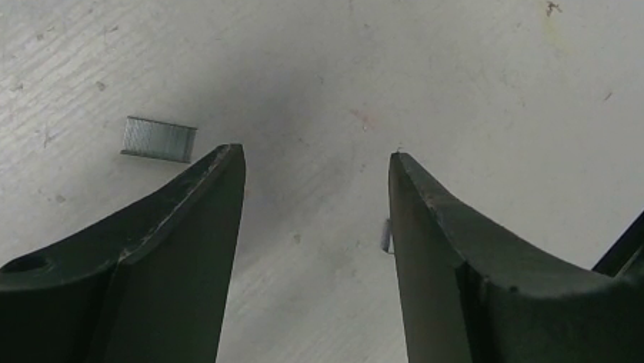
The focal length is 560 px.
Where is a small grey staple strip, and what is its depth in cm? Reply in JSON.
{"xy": [150, 139], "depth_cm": 19.5}
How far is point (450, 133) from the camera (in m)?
0.23
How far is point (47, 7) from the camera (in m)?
0.18
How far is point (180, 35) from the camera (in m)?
0.20
